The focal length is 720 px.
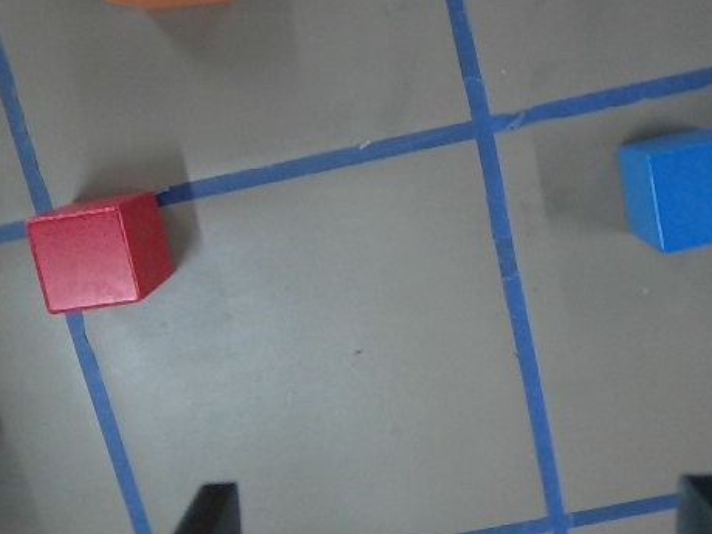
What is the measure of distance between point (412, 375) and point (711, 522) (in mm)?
288

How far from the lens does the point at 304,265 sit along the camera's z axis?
0.403 m

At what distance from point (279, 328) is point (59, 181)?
0.144 meters

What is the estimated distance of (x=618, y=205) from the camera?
1.252 ft

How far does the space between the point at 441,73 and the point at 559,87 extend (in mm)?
62

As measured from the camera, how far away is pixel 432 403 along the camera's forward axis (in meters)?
0.417

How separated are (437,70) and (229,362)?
20.1 cm

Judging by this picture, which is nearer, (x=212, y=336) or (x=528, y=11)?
(x=528, y=11)

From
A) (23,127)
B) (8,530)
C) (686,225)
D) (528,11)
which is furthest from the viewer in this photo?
(8,530)

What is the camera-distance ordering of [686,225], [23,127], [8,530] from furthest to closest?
[8,530] > [23,127] > [686,225]

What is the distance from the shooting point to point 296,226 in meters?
0.398

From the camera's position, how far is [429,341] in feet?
1.339

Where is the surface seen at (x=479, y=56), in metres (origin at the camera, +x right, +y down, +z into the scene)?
(0.064, -0.110, 0.368)

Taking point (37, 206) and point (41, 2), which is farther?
point (37, 206)

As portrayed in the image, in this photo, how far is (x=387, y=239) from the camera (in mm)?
396

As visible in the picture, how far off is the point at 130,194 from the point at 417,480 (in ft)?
0.759

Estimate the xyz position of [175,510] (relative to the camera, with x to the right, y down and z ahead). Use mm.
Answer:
(-107, 145, 445)

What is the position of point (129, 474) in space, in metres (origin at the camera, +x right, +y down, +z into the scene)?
(-0.134, 0.123, 0.441)

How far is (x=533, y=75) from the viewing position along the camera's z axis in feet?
1.210

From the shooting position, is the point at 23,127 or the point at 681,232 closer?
the point at 681,232

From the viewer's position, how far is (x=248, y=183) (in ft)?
1.294

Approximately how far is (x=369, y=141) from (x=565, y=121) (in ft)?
0.345

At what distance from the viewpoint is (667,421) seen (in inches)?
16.12
